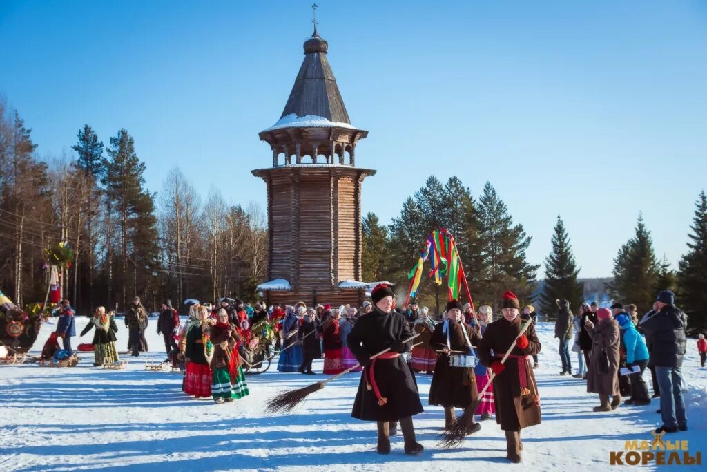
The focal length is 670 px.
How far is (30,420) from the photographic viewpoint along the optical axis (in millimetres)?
10289

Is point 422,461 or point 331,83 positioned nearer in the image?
point 422,461

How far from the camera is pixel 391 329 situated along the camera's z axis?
782 cm

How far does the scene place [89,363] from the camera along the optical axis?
19344 millimetres

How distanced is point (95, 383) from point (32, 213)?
34814 mm

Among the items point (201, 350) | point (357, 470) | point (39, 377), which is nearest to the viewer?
point (357, 470)

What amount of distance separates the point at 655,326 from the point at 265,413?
583 centimetres

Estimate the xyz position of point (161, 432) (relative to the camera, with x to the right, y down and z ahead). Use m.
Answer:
(-2.63, 2.71, 9.17)

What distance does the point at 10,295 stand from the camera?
4438 cm

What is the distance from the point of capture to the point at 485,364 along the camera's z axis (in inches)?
302

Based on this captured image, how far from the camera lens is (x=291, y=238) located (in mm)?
32688

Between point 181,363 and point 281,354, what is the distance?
2.65 metres

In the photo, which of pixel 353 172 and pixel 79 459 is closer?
pixel 79 459

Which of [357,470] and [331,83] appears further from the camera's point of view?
[331,83]

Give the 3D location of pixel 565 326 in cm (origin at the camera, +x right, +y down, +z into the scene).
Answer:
(517, 221, 1630)

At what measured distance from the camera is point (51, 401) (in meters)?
12.1

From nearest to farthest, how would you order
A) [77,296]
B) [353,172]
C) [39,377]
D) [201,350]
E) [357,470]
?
[357,470], [201,350], [39,377], [353,172], [77,296]

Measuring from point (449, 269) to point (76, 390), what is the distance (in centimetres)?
801

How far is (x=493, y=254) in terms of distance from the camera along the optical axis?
175 feet

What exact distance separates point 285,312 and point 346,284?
37.7ft

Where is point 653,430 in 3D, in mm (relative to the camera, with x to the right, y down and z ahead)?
(3992, 2591, 8875)

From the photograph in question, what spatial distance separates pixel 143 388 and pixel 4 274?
117 ft

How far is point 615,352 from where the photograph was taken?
10.8 metres
